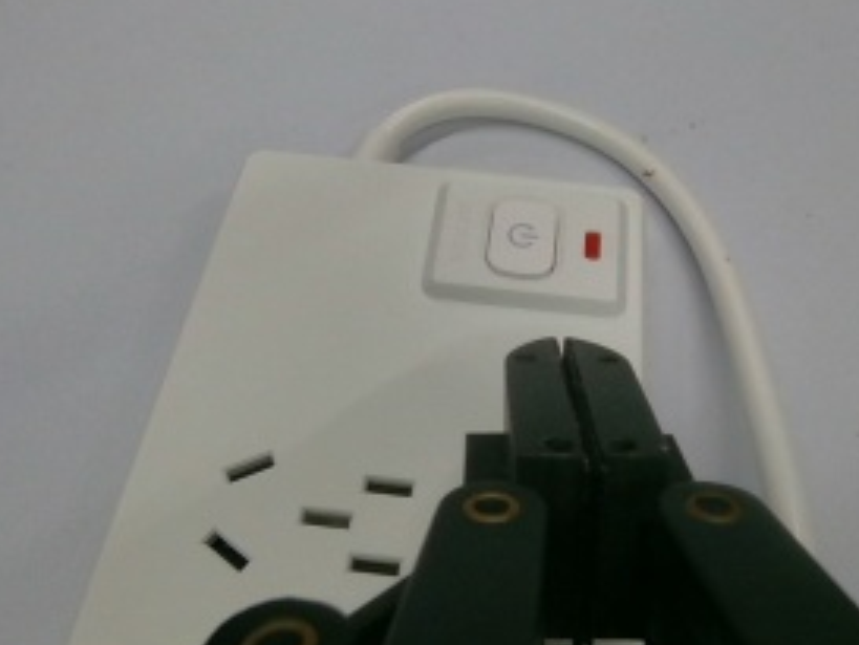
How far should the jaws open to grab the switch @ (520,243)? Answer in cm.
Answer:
1.3 cm
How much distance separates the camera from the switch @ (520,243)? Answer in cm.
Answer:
13.3 cm
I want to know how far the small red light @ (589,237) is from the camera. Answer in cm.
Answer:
13.6 cm
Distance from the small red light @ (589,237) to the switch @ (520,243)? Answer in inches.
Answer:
0.6 in
